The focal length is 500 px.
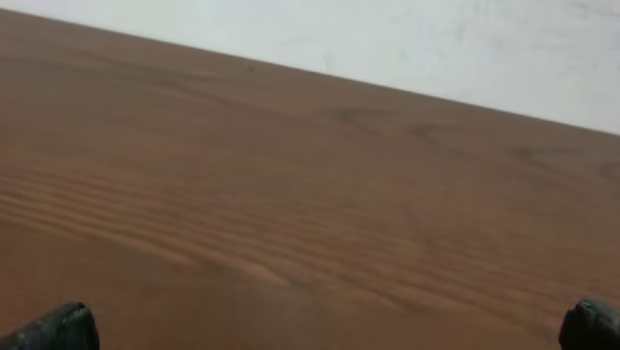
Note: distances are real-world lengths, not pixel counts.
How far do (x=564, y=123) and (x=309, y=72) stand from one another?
317mm

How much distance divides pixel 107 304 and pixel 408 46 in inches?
16.60

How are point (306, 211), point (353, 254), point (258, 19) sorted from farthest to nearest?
point (258, 19) > point (306, 211) > point (353, 254)

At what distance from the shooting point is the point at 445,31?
1.802ft

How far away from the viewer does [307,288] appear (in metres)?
0.33

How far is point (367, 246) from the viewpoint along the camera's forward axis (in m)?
0.36

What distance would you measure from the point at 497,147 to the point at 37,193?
0.42 meters

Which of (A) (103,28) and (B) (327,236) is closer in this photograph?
(B) (327,236)

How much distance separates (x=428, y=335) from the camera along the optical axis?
0.31 metres

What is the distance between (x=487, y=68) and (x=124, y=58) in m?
0.42

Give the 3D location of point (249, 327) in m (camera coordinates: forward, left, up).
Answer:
(0.294, 0.035, -0.089)

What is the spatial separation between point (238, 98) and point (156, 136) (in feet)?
0.37

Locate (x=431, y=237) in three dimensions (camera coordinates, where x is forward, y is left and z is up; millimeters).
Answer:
(383, -94, -48)

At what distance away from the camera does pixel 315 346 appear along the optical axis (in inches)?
11.44

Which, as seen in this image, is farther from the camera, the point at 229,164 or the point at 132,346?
the point at 229,164

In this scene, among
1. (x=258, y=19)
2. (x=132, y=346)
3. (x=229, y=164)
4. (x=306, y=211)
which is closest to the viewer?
(x=132, y=346)

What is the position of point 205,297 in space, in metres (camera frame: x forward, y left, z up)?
(0.308, 0.063, -0.074)

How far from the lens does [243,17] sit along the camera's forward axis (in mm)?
580

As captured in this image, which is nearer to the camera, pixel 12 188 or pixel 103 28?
pixel 12 188

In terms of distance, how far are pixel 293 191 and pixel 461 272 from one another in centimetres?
14.4

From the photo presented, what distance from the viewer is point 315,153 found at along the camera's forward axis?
459mm

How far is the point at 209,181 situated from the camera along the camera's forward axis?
1.319 ft

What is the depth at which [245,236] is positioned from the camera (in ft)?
1.17
